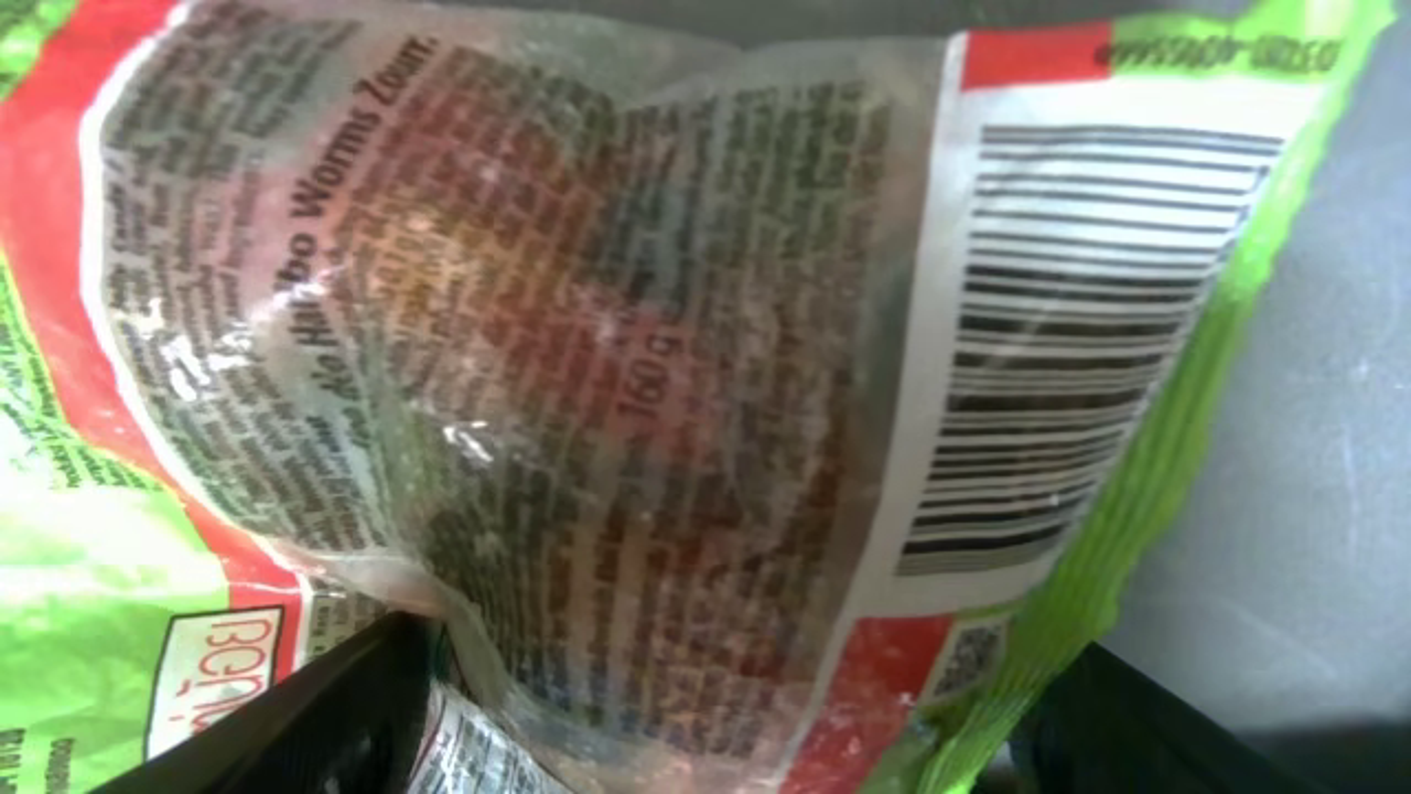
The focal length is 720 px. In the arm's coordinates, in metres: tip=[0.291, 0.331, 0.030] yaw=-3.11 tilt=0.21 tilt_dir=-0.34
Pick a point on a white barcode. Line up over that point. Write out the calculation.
White barcode: pixel (1110, 201)
Spot straight below the gripper: (702, 651)
Gap right in the picture ~ 0.037 m
Gap up in the picture ~ 0.060 m
Picture right, in the arm's axes = (cos(yaw), sin(yaw)) = (cos(-3.11), sin(-3.11)) = (-1.000, -0.032)
Picture up, in the arm's axes = (-sin(yaw), cos(yaw)) = (0.032, -1.000)
Move = gap right * picture right + gap up * picture up = 0.037 * (-1.000, -0.032) + 0.060 * (0.032, -1.000) = (-0.035, -0.061) m
Goal = tip + move = (0.291, 0.331) + (-0.035, -0.061) = (0.256, 0.270) m
Distance to move = sqrt((-0.035)**2 + (-0.061)**2) = 0.070 m
Lined up to begin with (within 0.02 m)? 0.070 >= 0.02, so no
